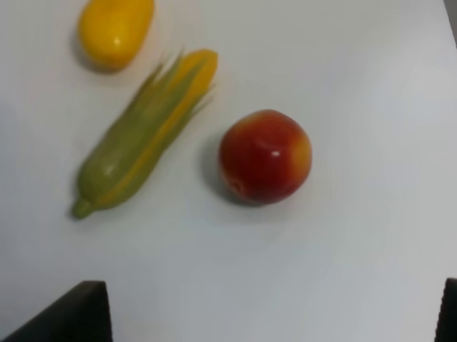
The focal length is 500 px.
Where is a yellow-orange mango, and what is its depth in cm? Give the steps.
Pixel: (115, 27)
Opposite edges: (77, 32), (147, 32)
Span in pixels = 147 - 77 = 70 px
Actual span ≈ 6.3 cm
Depth = focal length · actual span / span in pixels = 500 · 6.3 / 70 = 45.0 cm
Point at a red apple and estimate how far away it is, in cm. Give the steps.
Pixel: (266, 156)
Opposite edges: (231, 190), (298, 124)
Span in pixels = √((298 - 231)² + (190 - 124)²) = 94 px
Actual span ≈ 7.8 cm
Depth = focal length · actual span / span in pixels = 500 · 7.8 / 94 = 41.5 cm
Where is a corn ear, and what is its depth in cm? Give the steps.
Pixel: (143, 133)
Opposite edges: (79, 218), (207, 49)
Span in pixels = √((207 - 79)² + (218 - 49)²) = 212 px
Actual span ≈ 19.3 cm
Depth = focal length · actual span / span in pixels = 500 · 19.3 / 212 = 45.5 cm
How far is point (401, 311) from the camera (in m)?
0.419
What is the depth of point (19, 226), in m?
0.416
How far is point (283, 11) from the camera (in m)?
0.564
